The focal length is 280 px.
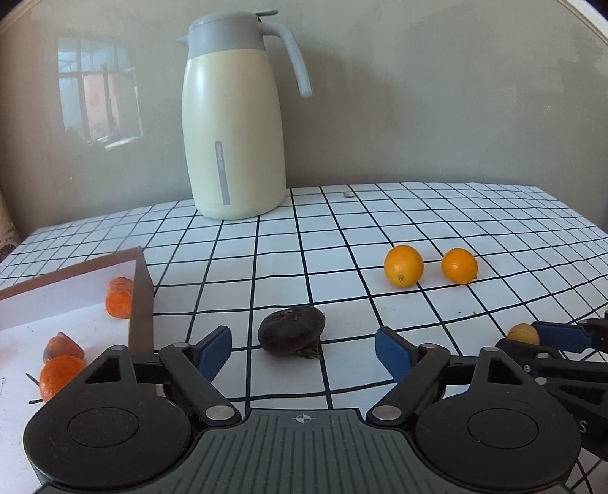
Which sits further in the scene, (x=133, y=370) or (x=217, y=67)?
(x=217, y=67)

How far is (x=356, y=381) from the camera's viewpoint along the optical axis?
159mm

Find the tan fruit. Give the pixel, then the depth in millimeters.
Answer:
(524, 333), 144 millimeters

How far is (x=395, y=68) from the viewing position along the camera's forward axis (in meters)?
0.375

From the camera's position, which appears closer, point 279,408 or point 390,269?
point 279,408

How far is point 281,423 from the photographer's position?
0.058m

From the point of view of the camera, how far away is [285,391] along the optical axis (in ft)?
0.510

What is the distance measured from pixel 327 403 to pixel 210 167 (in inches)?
11.14

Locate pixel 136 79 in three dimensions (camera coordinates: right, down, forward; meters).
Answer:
(-0.279, -0.305, 0.340)

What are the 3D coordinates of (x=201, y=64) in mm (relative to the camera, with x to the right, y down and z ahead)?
(-119, -230, 256)

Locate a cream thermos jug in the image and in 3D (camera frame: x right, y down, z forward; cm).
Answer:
(233, 133), at (-8.0, -14.8, 29.5)

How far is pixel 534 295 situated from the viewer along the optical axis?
204mm

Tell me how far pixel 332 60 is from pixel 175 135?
0.923ft

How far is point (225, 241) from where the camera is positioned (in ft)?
1.028

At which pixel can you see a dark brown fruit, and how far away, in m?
(290, 328), 0.167 m

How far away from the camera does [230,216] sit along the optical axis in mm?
348

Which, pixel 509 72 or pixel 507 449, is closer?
pixel 507 449

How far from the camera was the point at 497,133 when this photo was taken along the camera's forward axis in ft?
1.433

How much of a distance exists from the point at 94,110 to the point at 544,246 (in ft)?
2.425

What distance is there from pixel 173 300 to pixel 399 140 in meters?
0.428
